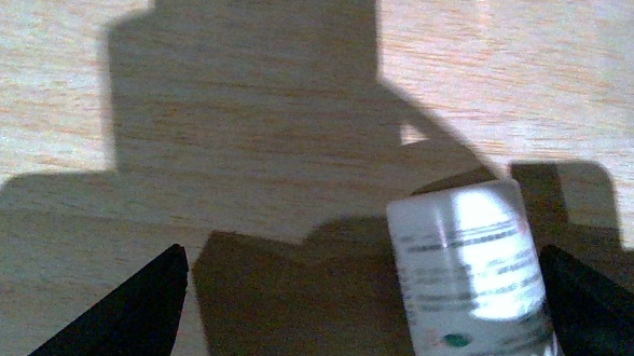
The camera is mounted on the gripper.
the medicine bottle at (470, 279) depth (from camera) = 8.6 cm
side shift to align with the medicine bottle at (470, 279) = right: 2.1 cm
